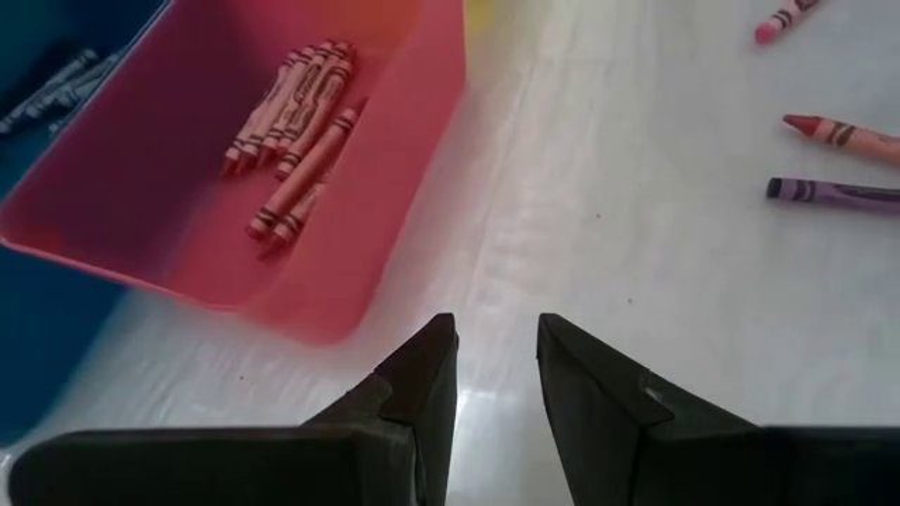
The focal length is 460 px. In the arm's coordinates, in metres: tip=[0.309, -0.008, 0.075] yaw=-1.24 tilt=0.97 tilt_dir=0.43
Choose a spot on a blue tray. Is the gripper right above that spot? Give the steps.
Blue tray: pixel (58, 301)
Spot straight below the gripper: (509, 416)
Error right in the picture ≈ -0.182 m
Error up in the picture ≈ 0.046 m
Picture right, in the arm's axes = (cos(yaw), sin(yaw)) = (cos(-1.24), sin(-1.24)) = (0.325, -0.946)
Picture up, in the arm's axes = (-sin(yaw), cos(yaw)) = (0.946, 0.325)
Move = error right × picture right + error up × picture up = -0.182 × (0.325, -0.946) + 0.046 × (0.946, 0.325) = (-0.016, 0.187) m
Goal = tip + move = (0.309, -0.008) + (-0.016, 0.187) = (0.293, 0.179) m
Length of the move = √((-0.016)² + 0.187²) = 0.188 m
Lined up (within 0.02 m)? 0.188 ≥ 0.02, so no
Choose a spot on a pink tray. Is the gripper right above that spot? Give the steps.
Pink tray: pixel (123, 208)
Spot straight below the gripper: (509, 416)
Error right in the picture ≈ -0.161 m
Error up in the picture ≈ 0.085 m
Picture right, in the arm's axes = (cos(yaw), sin(yaw)) = (cos(-1.24), sin(-1.24)) = (0.325, -0.946)
Picture up, in the arm's axes = (-sin(yaw), cos(yaw)) = (0.946, 0.325)
Move = error right × picture right + error up × picture up = -0.161 × (0.325, -0.946) + 0.085 × (0.946, 0.325) = (0.028, 0.180) m
Goal = tip + move = (0.309, -0.008) + (0.028, 0.180) = (0.337, 0.172) m
Length of the move = √(0.028² + 0.180²) = 0.182 m
Lined up (within 0.02 m)? 0.182 ≥ 0.02, so no
